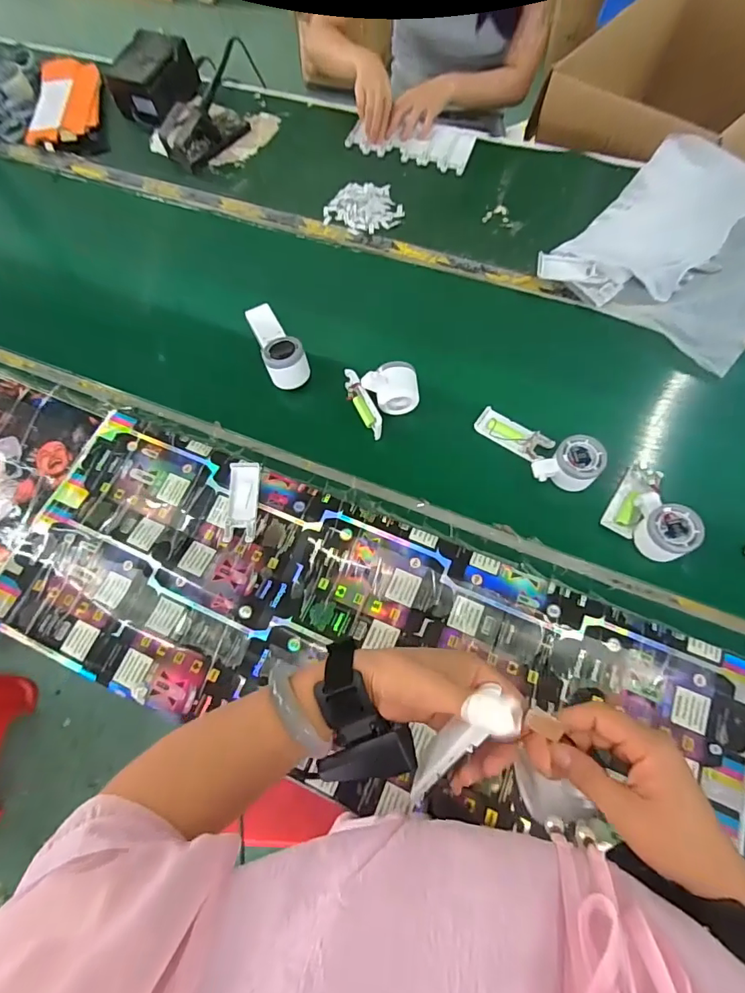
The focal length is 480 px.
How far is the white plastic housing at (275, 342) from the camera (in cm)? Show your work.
Opposite edges: (263, 304), (296, 390)
Actual size ≈ 13.9 cm
Size in the image = √((296 - 263)² + (390 - 304)²) = 92 px
Distance from the camera = focal length · actual size / size in the image = 480 · 13.9 / 92 = 72.5 cm
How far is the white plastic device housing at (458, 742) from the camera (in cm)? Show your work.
Opposite edges: (410, 790), (523, 709)
Actual size ≈ 9.2 cm
Size in the image = √((523 - 410)² + (790 - 709)²) = 139 px
Distance from the camera = focal length · actual size / size in the image = 480 · 9.2 / 139 = 31.8 cm
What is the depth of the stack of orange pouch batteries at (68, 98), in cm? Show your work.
Opposite edges: (54, 58), (53, 149)
Actual size ≈ 19.2 cm
Size in the image = √((54 - 53)² + (149 - 58)²) = 91 px
Distance from the camera = focal length · actual size / size in the image = 480 · 19.2 / 91 = 101.3 cm
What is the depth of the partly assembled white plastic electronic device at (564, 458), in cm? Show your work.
Opposite edges: (473, 427), (606, 466)
Actual size ≈ 18.6 cm
Size in the image = √((606 - 473)² + (466 - 427)²) = 139 px
Distance from the camera = focal length · actual size / size in the image = 480 · 18.6 / 139 = 64.2 cm
